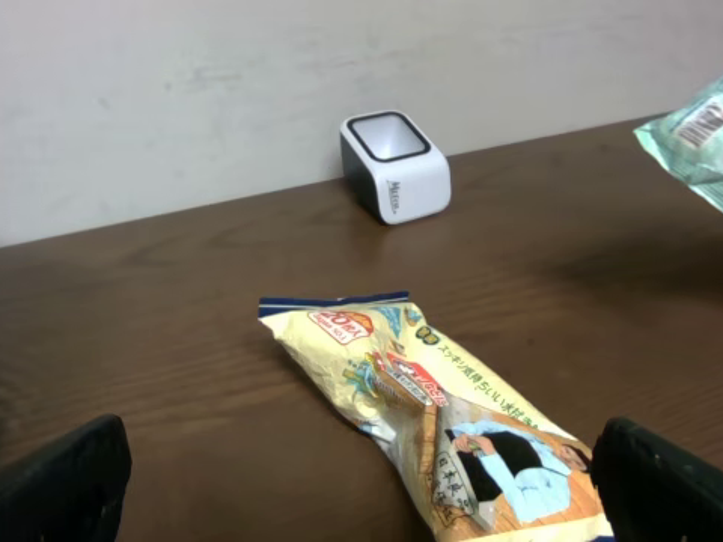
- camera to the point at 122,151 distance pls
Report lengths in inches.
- Estimated at 20.8in.
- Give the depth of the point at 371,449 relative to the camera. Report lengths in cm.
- Around 28.8cm.
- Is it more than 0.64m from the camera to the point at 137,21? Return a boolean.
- False
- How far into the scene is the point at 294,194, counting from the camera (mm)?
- The point at 294,194 sits about 604mm away.
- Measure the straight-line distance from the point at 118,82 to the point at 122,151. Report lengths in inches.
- The distance is about 2.8in.
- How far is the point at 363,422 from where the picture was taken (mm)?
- Maybe 284mm.
